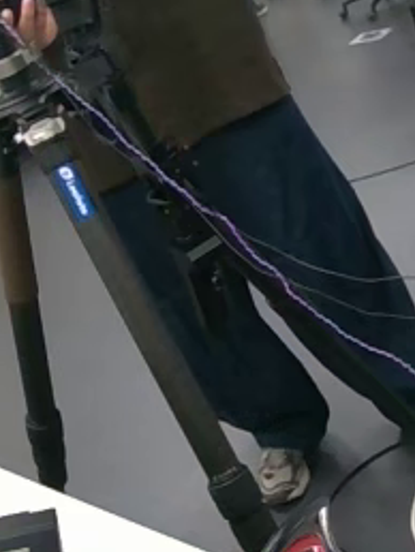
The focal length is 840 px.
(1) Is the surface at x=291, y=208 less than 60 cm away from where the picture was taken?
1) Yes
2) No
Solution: 2
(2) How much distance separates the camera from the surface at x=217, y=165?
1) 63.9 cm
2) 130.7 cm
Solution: 2
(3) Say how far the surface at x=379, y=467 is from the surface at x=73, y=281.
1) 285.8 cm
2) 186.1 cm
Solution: 2
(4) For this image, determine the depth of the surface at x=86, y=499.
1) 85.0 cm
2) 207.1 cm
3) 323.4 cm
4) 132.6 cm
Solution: 2
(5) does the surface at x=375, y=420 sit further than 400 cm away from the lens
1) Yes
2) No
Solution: 2
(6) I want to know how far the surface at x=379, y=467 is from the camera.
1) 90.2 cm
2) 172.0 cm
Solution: 2
